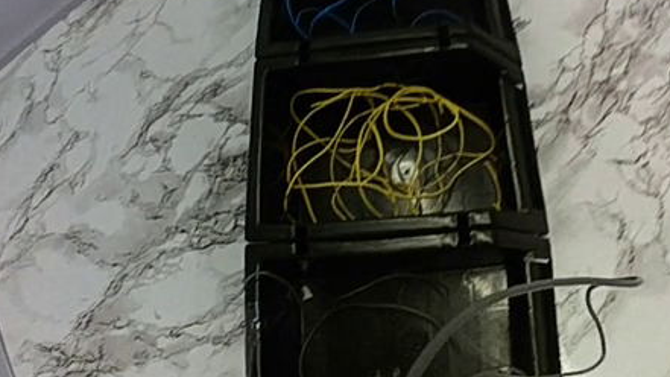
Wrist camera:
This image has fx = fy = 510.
### Would cropping away the right half of this picture keep the part of the black tray near (462,70) in view?
no

### If this photo were rotated 360 degrees, which side would the black tray near (462,70) be on, left or right?
right

